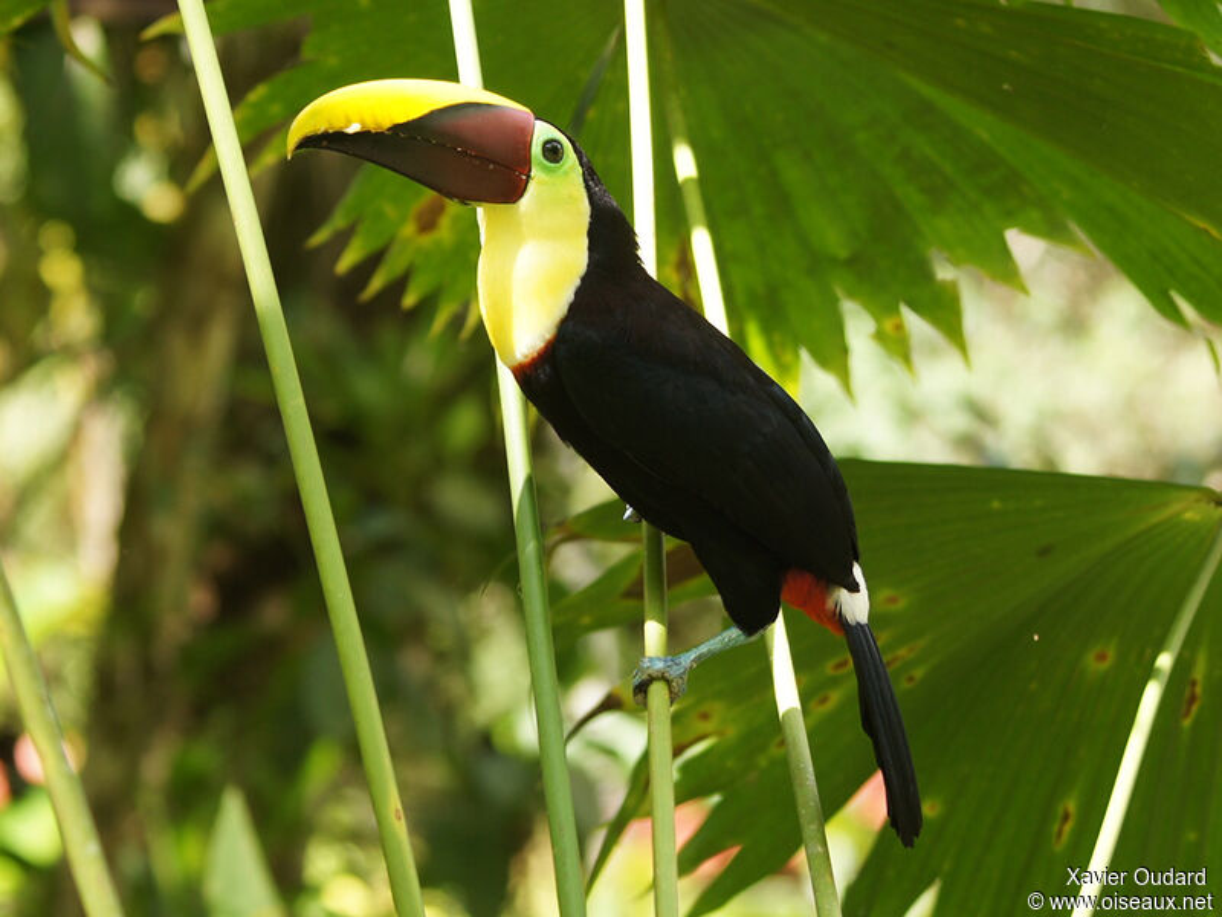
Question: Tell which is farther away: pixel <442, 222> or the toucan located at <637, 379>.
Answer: Pixel <442, 222>

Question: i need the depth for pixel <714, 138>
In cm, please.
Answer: 153.6 cm

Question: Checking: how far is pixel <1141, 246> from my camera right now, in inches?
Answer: 55.8 in

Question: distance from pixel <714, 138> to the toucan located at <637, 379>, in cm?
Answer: 33.9 cm

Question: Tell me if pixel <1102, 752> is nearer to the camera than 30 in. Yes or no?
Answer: No

